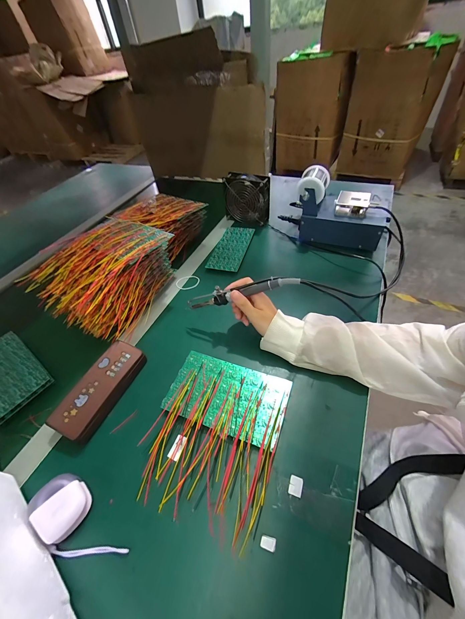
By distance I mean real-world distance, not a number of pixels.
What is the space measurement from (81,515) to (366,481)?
0.38 metres

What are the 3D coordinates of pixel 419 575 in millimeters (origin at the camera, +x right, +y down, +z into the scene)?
(201, 287, 272)

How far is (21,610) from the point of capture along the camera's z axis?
20.9 centimetres

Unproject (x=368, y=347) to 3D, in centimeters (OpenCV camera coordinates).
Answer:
(19.8, 5.5, 36.7)

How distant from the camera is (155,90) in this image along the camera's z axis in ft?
2.43

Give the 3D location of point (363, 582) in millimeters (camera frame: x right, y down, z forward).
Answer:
(157, 328, 303)

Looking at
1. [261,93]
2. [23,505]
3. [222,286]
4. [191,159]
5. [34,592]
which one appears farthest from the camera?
[191,159]

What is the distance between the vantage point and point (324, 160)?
218.3 cm

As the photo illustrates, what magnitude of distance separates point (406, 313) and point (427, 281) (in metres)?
0.26

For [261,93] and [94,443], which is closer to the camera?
[94,443]

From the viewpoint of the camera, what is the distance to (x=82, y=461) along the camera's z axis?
348 millimetres

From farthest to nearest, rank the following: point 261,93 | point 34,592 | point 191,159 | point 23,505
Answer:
point 191,159 → point 261,93 → point 23,505 → point 34,592

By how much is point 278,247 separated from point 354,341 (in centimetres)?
33.3

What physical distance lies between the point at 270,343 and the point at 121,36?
3.392ft

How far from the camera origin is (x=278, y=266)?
0.59 meters

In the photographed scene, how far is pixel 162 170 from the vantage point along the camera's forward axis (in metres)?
0.98

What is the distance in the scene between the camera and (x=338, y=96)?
1534mm

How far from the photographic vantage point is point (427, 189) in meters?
1.80

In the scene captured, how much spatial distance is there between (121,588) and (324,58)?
2.06 meters

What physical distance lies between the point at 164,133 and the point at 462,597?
1.13 meters

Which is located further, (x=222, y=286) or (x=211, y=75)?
(x=211, y=75)

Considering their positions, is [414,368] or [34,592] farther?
[414,368]

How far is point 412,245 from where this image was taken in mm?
1557
